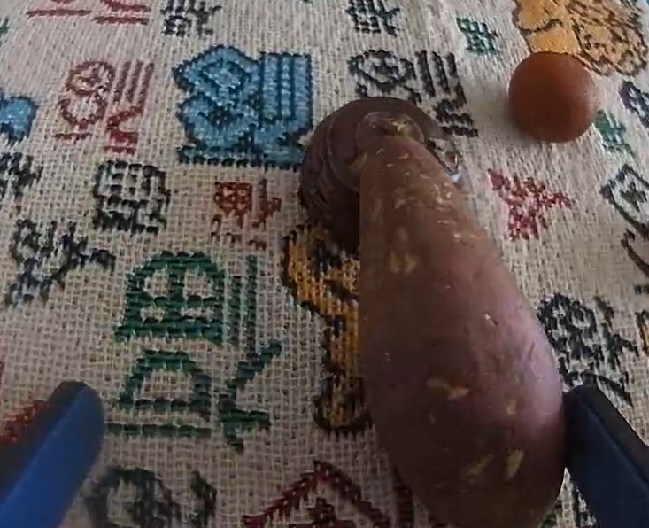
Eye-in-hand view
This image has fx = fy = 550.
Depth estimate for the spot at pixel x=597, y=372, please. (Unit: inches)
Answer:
5.5 in
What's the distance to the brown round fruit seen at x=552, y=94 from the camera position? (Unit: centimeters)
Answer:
15.9 cm
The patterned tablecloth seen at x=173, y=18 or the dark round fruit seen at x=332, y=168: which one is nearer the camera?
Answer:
The dark round fruit
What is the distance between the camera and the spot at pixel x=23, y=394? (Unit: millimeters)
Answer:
113 mm
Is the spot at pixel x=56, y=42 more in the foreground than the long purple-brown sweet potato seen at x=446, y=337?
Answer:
No
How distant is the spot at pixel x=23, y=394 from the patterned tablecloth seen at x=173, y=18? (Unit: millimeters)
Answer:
135 mm
